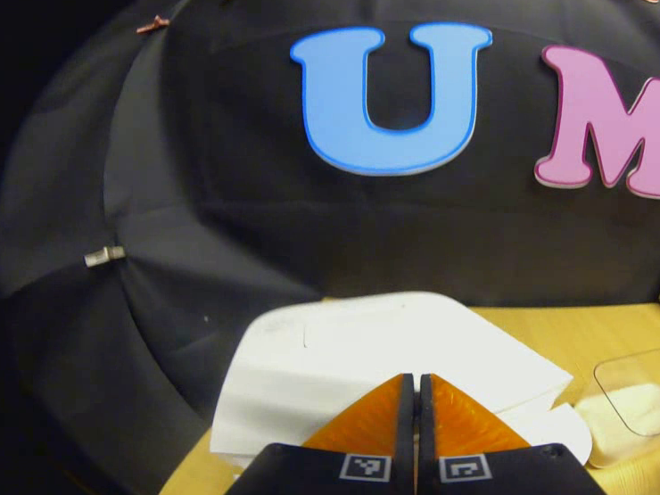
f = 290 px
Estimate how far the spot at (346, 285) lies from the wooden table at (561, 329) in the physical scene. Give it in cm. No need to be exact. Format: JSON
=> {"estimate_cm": 49}
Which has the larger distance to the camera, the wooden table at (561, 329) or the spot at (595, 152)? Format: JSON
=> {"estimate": "wooden table at (561, 329)"}
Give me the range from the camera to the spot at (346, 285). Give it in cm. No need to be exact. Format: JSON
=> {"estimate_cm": 62}
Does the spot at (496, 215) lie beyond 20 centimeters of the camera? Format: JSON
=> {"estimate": true}
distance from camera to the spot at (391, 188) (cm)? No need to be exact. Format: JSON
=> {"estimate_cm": 47}
